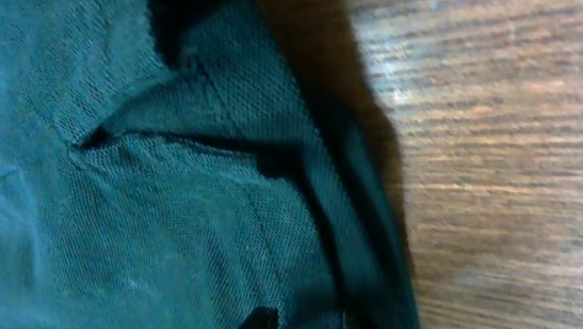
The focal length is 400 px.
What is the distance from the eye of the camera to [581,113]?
0.058 metres

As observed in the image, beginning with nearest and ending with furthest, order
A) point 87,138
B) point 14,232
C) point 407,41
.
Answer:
point 407,41, point 87,138, point 14,232

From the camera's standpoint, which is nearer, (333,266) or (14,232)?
(333,266)

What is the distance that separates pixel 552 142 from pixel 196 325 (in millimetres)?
108

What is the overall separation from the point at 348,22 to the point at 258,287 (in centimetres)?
6.7

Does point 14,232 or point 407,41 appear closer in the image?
point 407,41

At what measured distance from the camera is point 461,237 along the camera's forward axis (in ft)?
0.252

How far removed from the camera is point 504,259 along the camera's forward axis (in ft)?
0.243

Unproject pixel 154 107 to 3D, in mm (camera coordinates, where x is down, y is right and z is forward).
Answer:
(-13, -33, 98)

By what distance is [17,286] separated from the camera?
0.572ft

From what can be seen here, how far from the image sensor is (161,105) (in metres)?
0.096

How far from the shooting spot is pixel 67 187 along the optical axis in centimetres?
12.6

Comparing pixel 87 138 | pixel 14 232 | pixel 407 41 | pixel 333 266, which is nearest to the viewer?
pixel 407 41

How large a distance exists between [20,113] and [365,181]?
10.7 cm

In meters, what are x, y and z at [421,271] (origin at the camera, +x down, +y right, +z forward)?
(0.023, 0.028, 0.085)

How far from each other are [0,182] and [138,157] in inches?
3.20

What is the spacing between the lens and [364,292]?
0.089 meters

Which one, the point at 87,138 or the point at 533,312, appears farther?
the point at 87,138

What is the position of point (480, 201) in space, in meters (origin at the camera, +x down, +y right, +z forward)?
(0.007, 0.035, 0.072)

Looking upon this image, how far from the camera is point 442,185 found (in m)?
0.074

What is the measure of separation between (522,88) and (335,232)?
0.046m

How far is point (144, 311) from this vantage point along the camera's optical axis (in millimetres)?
137
